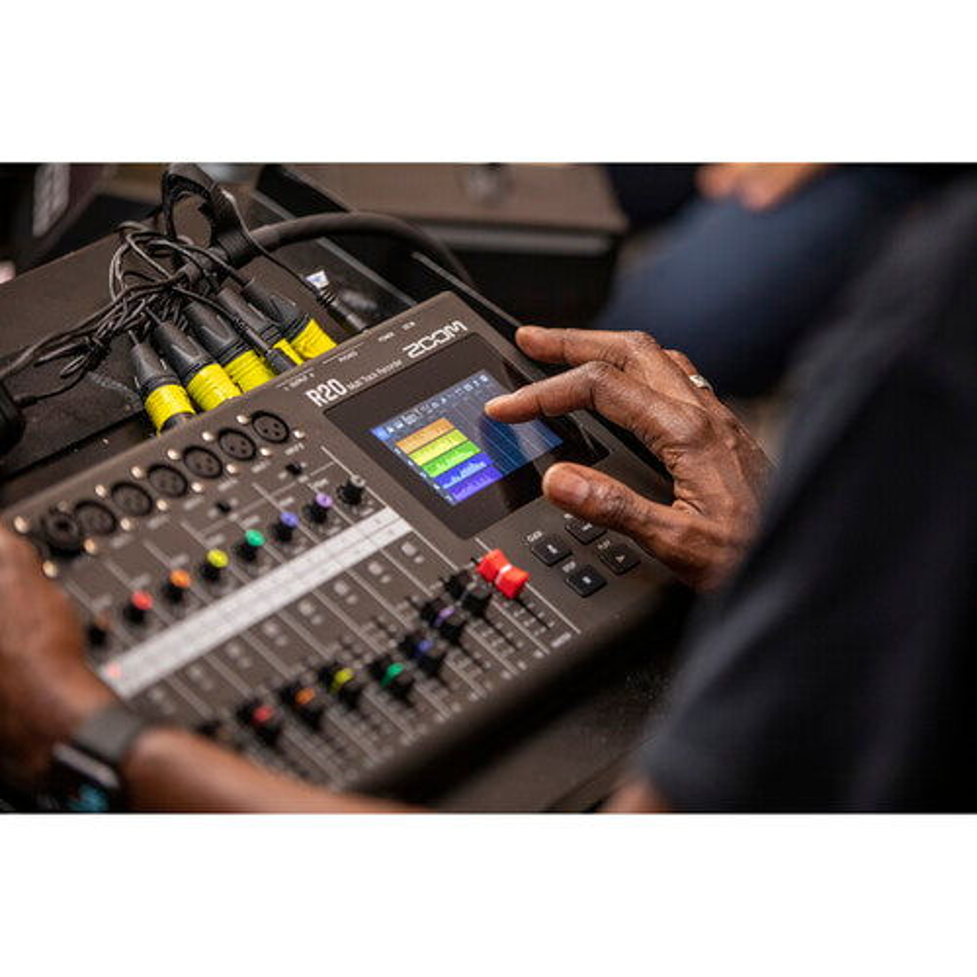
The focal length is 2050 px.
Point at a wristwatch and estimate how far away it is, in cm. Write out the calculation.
Pixel: (92, 763)
Opposite edges: (61, 809), (129, 710)
Apparent size = sqrt((129 - 61)^2 + (809 - 710)^2) = 120 px
Physical size: about 6.4 cm
Depth = focal length * physical size / apparent size = 2050 * 6.4 / 120 = 109.3 cm
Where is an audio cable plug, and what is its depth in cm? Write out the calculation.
Pixel: (290, 321)
Opposite edges: (247, 284), (327, 350)
Apparent size = sqrt((327 - 247)^2 + (350 - 284)^2) = 104 px
Physical size: about 6.9 cm
Depth = focal length * physical size / apparent size = 2050 * 6.9 / 104 = 136.0 cm
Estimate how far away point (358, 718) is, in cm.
115.1
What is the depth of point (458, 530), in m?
1.247
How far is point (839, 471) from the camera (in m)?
0.931
